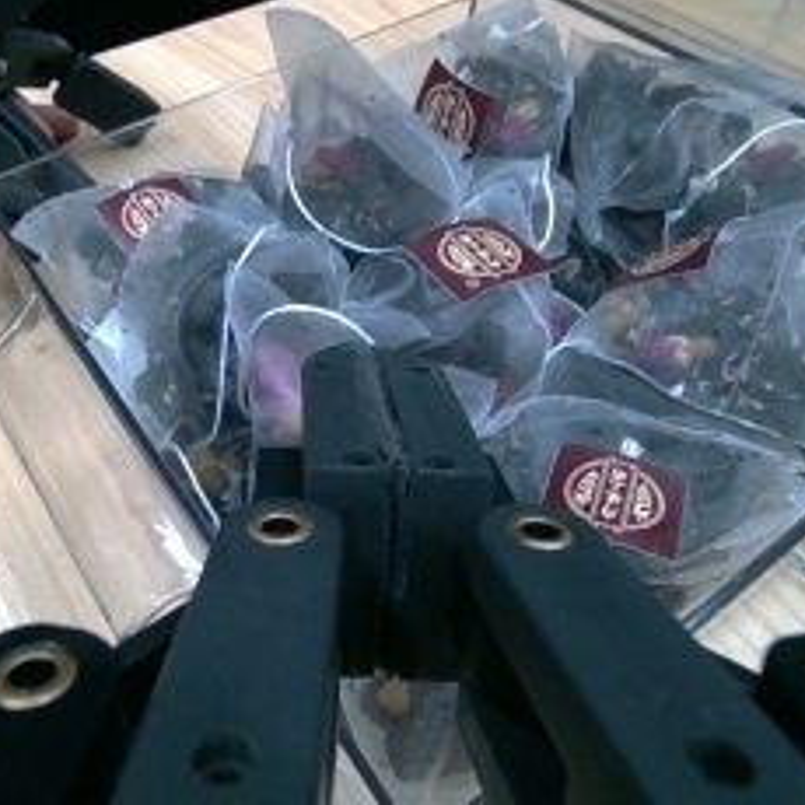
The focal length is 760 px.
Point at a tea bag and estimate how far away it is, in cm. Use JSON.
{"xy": [379, 173], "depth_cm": 15.0}
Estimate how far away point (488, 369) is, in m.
0.14
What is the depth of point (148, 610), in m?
0.20
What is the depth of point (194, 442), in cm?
14.2
